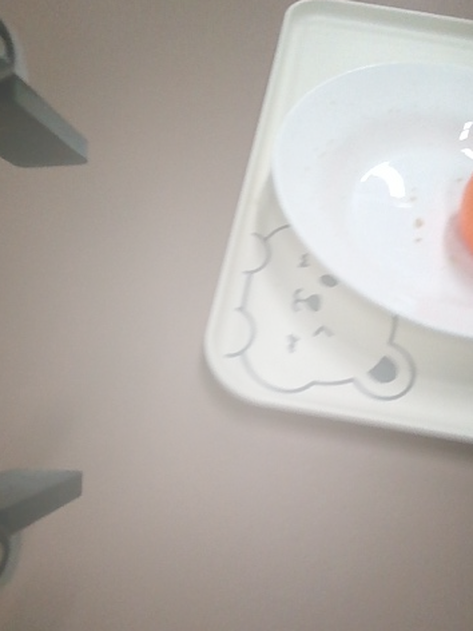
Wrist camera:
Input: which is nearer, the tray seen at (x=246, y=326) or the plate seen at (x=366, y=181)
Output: tray
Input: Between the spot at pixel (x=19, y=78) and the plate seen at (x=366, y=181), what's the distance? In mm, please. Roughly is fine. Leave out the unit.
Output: 268
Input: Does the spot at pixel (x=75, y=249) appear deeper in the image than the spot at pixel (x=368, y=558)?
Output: yes
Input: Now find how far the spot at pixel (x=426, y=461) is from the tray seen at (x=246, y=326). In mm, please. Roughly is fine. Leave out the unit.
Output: 116
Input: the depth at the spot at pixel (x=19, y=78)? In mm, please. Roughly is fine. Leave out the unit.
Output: 121
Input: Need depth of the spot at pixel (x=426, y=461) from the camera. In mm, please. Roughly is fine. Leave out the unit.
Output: 249
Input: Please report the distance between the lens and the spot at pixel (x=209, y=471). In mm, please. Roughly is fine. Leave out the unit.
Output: 243
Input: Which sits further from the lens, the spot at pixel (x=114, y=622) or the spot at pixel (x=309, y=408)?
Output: spot at pixel (x=309, y=408)
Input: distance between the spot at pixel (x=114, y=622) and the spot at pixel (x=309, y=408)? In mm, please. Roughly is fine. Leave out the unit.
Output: 129
